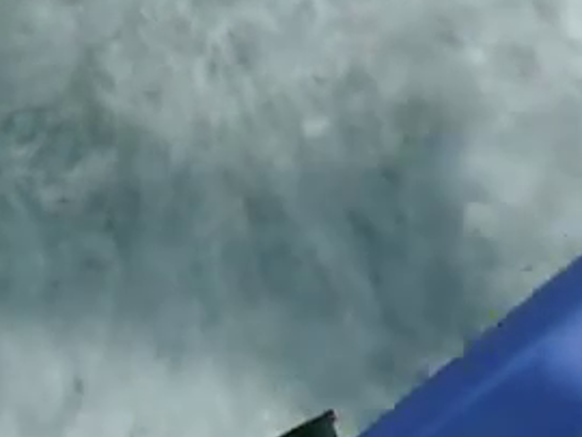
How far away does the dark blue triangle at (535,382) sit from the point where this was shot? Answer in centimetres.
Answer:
Approx. 11.1 centimetres
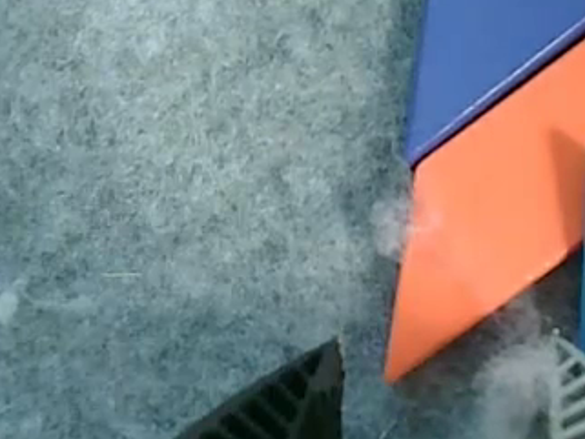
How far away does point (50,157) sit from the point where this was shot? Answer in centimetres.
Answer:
Approx. 15.4 centimetres
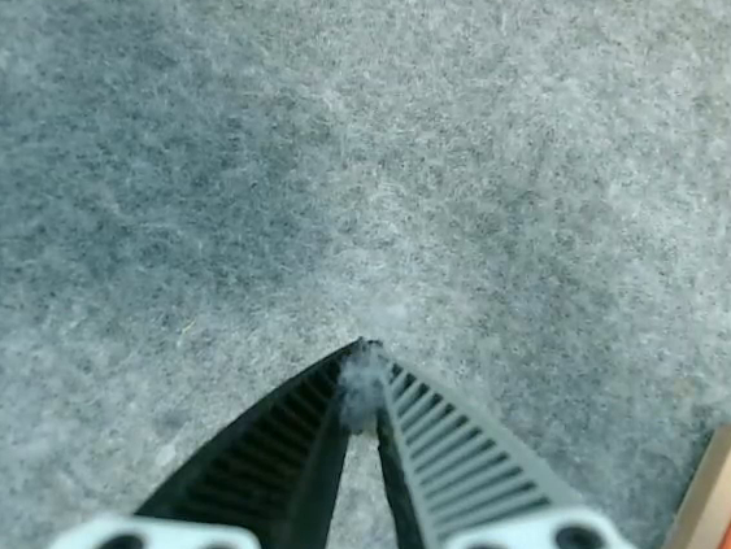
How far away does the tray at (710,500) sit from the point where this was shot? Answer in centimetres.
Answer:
Approx. 17.0 centimetres
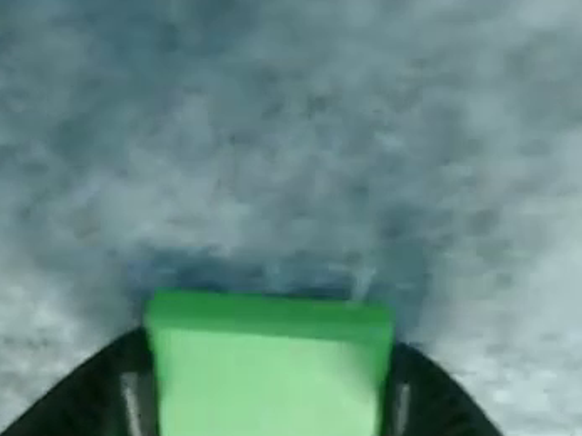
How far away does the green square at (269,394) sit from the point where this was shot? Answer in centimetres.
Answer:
Approx. 11.1 centimetres
